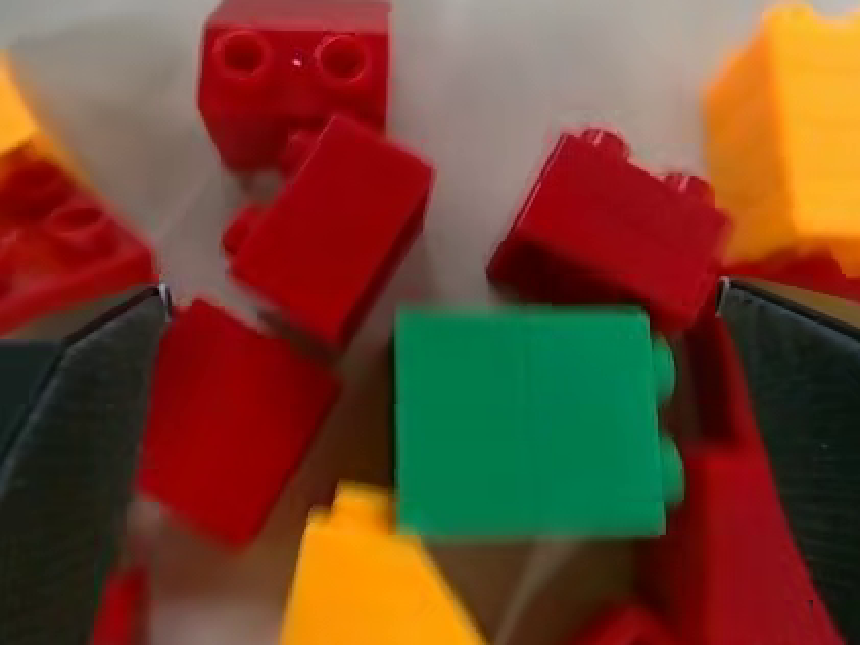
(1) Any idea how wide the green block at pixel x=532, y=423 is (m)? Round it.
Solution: I'd estimate 0.04m.
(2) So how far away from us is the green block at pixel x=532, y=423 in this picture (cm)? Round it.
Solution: Roughly 11cm from the viewpoint.
